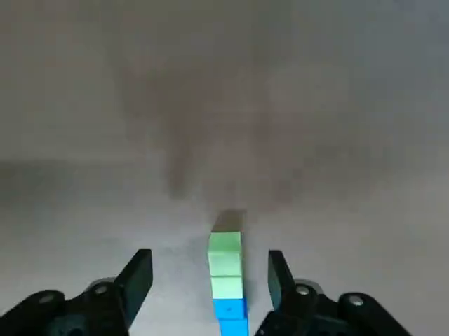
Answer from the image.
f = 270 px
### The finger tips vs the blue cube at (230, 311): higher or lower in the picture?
Higher.

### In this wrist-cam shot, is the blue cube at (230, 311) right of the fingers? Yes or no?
Yes.

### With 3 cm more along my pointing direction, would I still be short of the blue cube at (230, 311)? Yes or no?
No.

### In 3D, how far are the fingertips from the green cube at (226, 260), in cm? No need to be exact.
1 cm.

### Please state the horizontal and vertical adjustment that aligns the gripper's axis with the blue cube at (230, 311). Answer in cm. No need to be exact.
Right 1 cm / down 4 cm.

